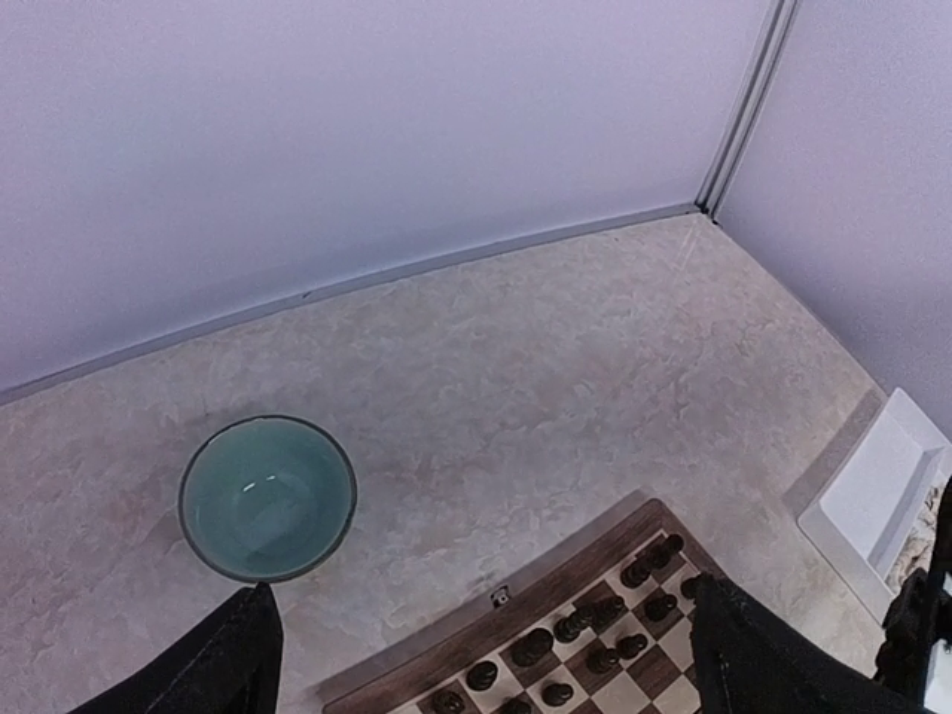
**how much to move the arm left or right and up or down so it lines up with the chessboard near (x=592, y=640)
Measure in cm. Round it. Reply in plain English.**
Just 7 centimetres to the right and 21 centimetres down.

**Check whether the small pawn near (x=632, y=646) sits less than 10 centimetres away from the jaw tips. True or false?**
false

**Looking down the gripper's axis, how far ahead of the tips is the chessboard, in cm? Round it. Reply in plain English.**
Something like 13 centimetres.

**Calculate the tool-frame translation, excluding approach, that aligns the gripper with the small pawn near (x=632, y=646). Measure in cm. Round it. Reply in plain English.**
The in-plane displacement from the gripper axis to the small pawn near (x=632, y=646) amounts to 10 centimetres to the right and 20 centimetres down.

